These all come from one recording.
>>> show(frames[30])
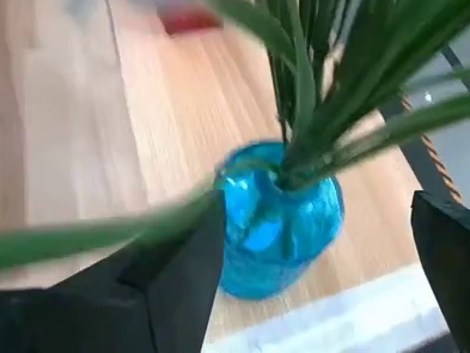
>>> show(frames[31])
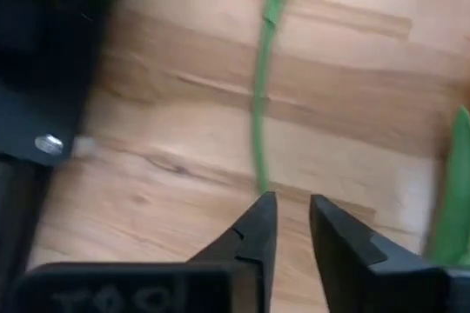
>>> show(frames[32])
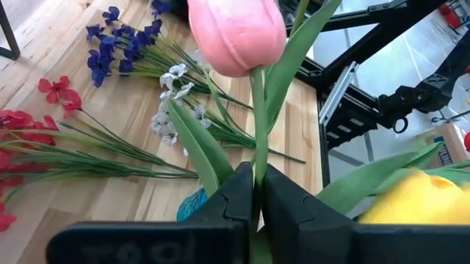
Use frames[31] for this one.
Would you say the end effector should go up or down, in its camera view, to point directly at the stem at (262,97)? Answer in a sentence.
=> Nudge it up.
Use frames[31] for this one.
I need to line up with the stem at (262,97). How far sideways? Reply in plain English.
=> 0.6 in to the left to line up with the stem at (262,97).
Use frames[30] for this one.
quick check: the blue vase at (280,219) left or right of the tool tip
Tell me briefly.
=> Going by the photo, left.
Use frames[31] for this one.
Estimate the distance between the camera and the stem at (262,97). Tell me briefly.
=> About 6.0 in.
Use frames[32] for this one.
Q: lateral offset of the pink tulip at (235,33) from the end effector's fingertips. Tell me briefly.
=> Around 0.4 in to the left.
